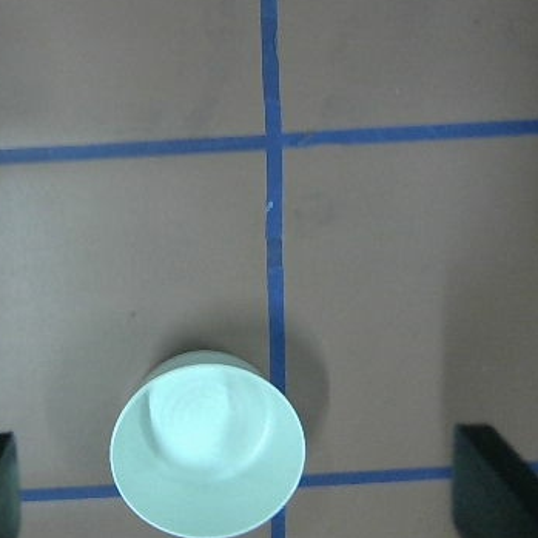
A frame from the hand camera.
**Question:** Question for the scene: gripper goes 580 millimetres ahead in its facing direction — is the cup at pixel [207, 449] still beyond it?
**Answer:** Nope

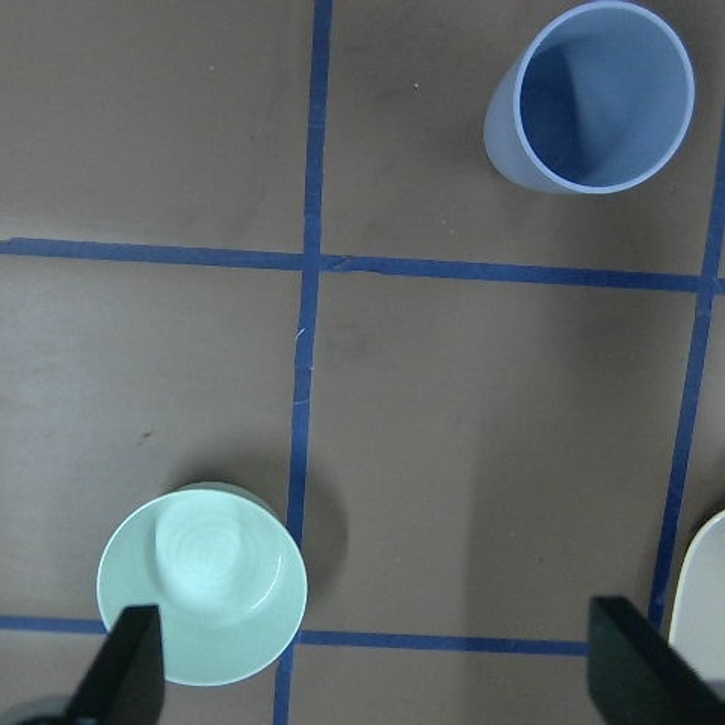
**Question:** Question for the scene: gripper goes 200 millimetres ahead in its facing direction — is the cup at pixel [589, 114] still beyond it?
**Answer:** Yep

